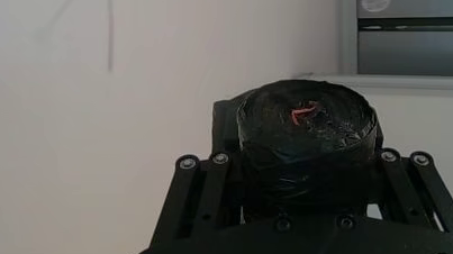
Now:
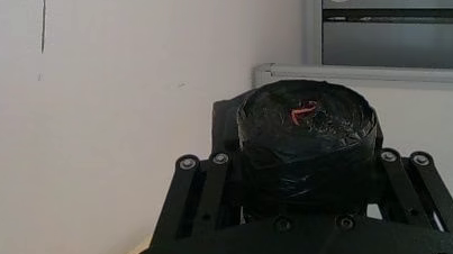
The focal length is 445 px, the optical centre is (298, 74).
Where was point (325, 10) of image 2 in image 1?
[360, 20]
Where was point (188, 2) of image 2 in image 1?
[232, 19]
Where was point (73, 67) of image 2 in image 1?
[135, 82]
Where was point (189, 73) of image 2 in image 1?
[234, 84]
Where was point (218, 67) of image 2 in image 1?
[260, 78]
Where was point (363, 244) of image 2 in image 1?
on the gripper
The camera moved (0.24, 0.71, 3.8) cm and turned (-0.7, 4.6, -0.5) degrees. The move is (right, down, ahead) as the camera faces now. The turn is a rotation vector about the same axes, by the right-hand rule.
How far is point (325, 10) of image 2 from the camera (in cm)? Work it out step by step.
Match in image 1: (360, 20)
Lens distortion: small
Without the rotation = (360, 20) rotated by (0.7, -4.6, 0.5) degrees = (324, 15)
Disparity in y = 15 - 10 = 5 px, too small to triangulate
Depth by eye ≈ 106.0 cm
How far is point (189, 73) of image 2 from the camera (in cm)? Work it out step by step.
Match in image 1: (234, 84)
Lens distortion: small
Without the rotation = (234, 84) rotated by (0.7, -4.6, 0.5) degrees = (197, 78)
Disparity in x = 197 - 189 = 8 px, too small to triangulate
Depth by eye ≈ 61.7 cm
